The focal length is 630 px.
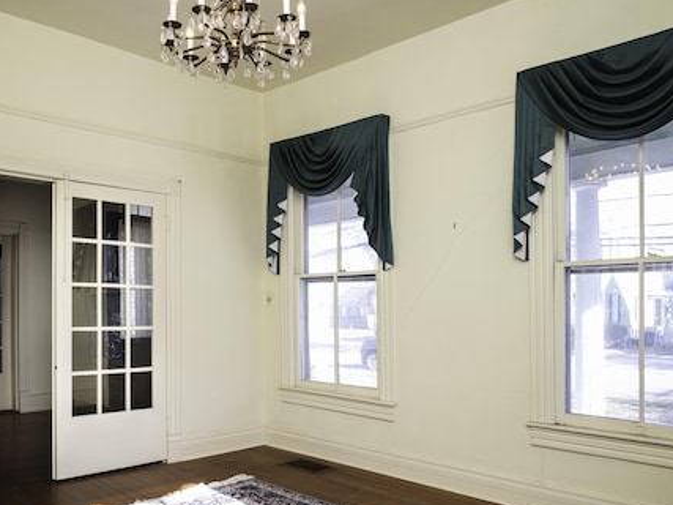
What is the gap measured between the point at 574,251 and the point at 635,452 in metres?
1.23

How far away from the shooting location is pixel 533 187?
13.8 feet

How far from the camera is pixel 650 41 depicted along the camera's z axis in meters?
3.81

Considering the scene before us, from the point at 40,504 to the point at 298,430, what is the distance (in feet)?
7.71

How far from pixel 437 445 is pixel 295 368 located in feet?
5.23

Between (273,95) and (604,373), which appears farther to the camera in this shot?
(273,95)

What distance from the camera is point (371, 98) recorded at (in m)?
5.29

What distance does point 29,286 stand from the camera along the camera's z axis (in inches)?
308

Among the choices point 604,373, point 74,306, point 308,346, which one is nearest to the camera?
point 604,373

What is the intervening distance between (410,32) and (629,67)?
5.55 ft

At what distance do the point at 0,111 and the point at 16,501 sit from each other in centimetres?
272

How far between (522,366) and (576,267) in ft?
2.38

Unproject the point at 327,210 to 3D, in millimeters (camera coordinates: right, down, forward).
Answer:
(-92, -367, 5626)

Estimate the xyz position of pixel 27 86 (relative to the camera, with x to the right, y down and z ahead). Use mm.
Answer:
(-2279, -1229, 4514)

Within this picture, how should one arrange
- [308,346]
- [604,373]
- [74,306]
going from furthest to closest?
[308,346] → [74,306] → [604,373]

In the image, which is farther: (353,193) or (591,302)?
(353,193)

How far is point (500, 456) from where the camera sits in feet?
14.1

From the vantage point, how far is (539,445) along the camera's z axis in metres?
4.13

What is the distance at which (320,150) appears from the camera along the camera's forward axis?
545cm

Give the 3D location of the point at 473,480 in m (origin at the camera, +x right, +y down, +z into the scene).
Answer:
(0.94, 1.58, 4.41)

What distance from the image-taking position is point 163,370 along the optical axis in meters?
5.16

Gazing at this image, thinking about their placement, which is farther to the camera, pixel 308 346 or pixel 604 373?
pixel 308 346

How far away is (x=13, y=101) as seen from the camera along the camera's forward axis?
4418 millimetres
